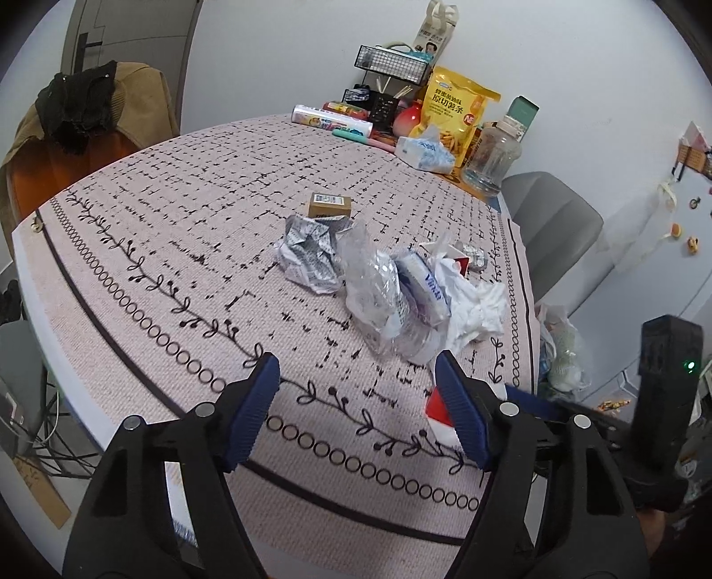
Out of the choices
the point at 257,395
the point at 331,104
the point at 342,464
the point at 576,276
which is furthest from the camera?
the point at 576,276

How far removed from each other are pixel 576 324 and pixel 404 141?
1186 millimetres

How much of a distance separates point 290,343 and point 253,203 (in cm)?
19.1

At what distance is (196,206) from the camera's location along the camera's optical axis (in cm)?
26.5

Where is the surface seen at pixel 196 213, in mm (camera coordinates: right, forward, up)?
(-175, 258, 79)

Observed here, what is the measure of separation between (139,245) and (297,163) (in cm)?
28.9

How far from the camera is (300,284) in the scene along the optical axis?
0.235 meters

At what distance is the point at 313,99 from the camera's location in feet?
3.377

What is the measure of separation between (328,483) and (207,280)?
17.8cm

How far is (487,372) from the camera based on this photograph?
0.231 metres

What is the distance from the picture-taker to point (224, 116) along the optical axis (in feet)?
4.035

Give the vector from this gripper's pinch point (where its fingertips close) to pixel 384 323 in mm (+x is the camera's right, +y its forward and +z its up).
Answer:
(18, 41, 11)

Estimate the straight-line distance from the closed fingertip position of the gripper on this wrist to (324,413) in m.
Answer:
0.062

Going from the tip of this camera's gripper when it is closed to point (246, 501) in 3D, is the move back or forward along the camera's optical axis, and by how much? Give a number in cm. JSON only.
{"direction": "back", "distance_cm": 2.2}

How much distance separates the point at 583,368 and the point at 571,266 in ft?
1.679

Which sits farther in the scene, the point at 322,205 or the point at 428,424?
the point at 322,205

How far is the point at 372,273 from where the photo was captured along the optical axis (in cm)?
17.1

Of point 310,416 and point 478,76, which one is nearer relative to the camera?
point 310,416

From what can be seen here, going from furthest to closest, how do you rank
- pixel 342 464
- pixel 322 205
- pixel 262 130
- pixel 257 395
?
pixel 262 130, pixel 322 205, pixel 342 464, pixel 257 395

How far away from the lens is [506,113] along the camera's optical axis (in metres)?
0.779

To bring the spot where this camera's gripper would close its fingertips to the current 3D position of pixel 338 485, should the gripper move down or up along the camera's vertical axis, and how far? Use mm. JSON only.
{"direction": "down", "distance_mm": 86}

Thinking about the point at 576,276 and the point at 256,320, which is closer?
the point at 256,320

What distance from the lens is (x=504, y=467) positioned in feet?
0.157

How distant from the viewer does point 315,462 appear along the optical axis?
140 mm

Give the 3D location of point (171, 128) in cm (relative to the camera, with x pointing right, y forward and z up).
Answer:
(-49.7, 52.5, 42.2)

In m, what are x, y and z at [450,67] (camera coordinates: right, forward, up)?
(0.366, 0.760, 0.840)

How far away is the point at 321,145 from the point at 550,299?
1264 mm
